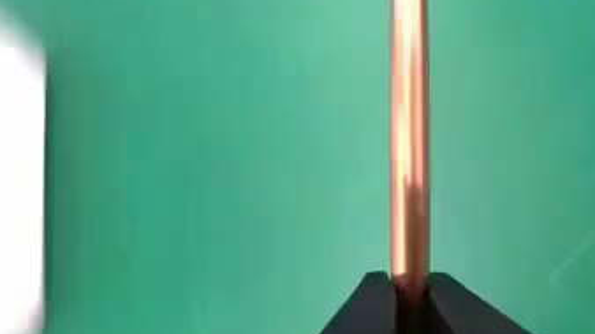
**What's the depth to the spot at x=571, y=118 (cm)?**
23.0

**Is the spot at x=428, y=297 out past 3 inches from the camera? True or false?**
True.

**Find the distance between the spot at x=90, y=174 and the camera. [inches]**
12.4

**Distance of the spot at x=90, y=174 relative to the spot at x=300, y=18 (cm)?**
13.8

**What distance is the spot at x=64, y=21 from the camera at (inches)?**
14.2

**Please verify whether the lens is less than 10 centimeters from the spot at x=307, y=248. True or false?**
False.

